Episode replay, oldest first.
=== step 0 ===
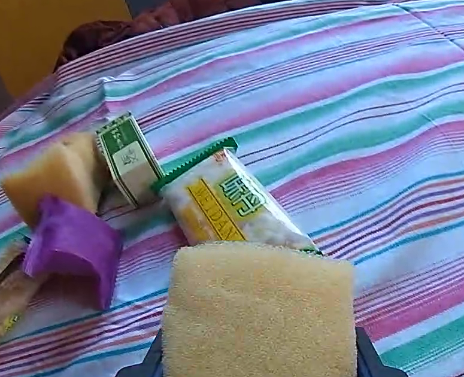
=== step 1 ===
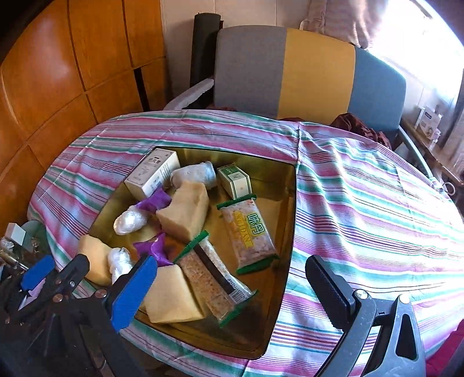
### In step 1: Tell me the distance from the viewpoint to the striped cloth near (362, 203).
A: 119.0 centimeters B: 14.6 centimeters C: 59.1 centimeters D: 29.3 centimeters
D: 29.3 centimeters

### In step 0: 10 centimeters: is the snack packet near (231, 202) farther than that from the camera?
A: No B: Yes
B: Yes

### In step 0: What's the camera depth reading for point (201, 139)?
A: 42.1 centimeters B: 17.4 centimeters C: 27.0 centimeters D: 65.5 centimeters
C: 27.0 centimeters

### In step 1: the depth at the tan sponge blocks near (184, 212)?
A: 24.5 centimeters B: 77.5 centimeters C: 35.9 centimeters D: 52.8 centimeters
A: 24.5 centimeters

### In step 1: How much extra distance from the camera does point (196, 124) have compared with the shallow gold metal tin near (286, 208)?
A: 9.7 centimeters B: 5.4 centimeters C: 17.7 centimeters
C: 17.7 centimeters

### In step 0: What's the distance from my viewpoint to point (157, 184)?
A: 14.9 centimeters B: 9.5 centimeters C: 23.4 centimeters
C: 23.4 centimeters

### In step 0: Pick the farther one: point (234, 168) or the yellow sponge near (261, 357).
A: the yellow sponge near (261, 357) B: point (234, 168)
B: point (234, 168)

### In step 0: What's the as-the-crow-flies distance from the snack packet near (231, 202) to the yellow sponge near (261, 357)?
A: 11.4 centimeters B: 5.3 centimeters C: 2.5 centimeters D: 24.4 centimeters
A: 11.4 centimeters

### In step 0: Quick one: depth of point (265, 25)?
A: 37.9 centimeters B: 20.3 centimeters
A: 37.9 centimeters

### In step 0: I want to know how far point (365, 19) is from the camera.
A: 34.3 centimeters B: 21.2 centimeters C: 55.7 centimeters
A: 34.3 centimeters

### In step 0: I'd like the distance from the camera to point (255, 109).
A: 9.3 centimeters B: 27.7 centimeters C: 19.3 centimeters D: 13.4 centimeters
B: 27.7 centimeters

